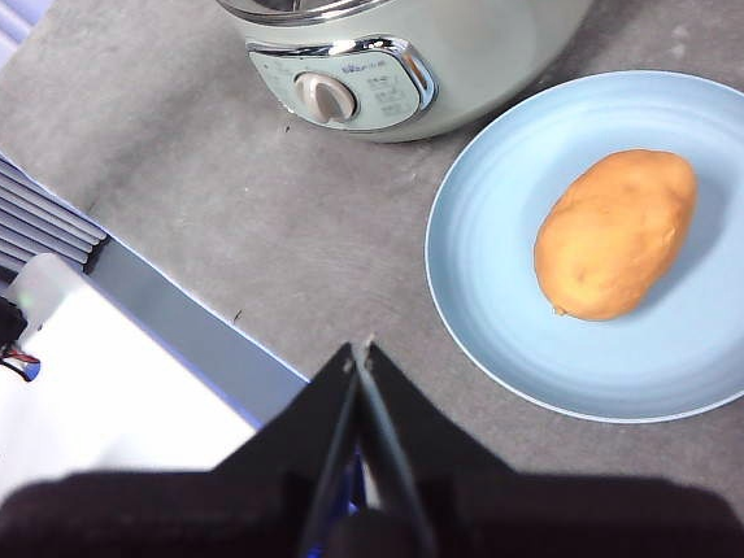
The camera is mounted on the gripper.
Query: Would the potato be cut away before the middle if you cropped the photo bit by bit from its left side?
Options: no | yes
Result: no
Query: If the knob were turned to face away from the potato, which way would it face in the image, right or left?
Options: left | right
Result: left
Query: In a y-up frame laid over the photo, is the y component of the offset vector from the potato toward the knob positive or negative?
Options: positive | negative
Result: positive
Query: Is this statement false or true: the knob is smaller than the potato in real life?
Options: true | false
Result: true
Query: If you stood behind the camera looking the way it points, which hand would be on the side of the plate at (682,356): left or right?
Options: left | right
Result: right
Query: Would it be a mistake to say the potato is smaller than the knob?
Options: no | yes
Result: yes
